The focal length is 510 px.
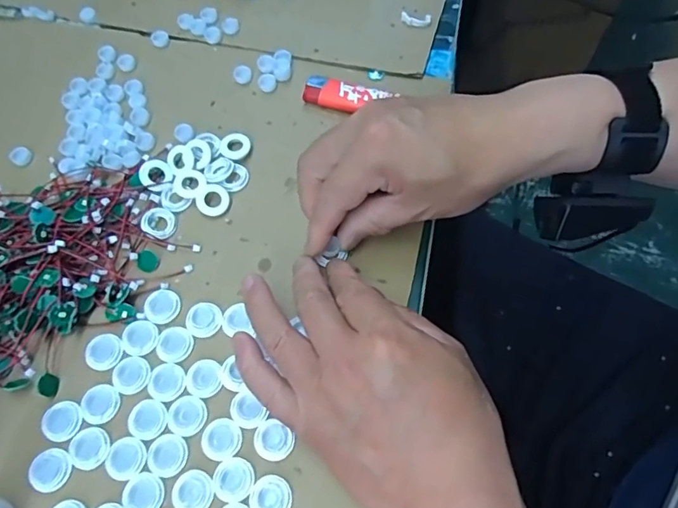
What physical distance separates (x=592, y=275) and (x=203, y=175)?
38.5cm

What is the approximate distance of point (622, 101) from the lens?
0.281 metres

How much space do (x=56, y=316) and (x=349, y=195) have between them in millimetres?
200

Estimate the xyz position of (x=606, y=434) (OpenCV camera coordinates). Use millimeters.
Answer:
(211, 142, 399)

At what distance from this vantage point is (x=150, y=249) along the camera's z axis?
0.348m

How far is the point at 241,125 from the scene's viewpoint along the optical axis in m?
0.392

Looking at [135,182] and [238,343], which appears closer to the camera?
[238,343]

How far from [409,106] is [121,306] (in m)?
0.217

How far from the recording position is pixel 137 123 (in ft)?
1.294

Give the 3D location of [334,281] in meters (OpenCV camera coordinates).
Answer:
(-0.003, 0.017, 0.308)

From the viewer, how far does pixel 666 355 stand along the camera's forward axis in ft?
1.403

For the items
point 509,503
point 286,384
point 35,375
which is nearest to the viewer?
point 509,503

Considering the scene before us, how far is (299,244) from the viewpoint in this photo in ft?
1.145

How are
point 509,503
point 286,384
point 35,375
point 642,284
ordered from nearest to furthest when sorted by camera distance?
point 509,503, point 286,384, point 35,375, point 642,284

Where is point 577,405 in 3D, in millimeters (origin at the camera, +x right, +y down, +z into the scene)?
(196, 125, 417)

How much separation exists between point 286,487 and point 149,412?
93 millimetres

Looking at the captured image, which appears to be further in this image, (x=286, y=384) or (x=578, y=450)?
(x=578, y=450)

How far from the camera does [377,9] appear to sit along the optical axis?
1.430 ft

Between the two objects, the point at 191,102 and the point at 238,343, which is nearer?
the point at 238,343

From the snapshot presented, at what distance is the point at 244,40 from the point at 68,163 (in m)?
0.173

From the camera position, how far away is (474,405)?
0.256 metres

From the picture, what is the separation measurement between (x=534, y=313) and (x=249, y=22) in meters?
0.366

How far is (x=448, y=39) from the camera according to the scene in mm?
424
